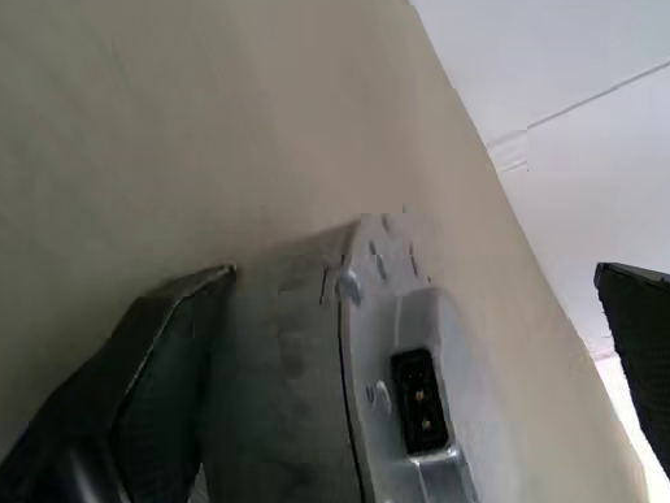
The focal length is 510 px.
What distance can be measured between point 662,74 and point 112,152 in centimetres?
56.5

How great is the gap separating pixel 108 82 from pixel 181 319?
0.054 meters

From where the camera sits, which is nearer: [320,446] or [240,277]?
[320,446]

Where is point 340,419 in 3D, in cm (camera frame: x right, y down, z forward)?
(0.1, 2.5, 7.6)

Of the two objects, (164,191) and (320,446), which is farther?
(164,191)

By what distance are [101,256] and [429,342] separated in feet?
0.196

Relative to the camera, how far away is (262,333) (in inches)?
3.50

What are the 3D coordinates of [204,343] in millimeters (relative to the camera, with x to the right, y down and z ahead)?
(-22, 16, 90)

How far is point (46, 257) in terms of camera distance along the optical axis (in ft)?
0.274

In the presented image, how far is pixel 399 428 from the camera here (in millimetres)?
81

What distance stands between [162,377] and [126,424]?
0.011m

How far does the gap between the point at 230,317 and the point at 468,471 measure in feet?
0.158

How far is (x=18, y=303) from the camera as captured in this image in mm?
79

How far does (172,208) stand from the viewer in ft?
0.353

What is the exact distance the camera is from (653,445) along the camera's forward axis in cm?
8.3

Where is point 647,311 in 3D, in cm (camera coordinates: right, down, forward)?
(5.1, 1.0, 8.2)

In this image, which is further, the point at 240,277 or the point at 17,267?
the point at 240,277

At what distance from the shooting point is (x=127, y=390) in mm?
63

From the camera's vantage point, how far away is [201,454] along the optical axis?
8.3cm

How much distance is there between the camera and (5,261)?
7.8cm
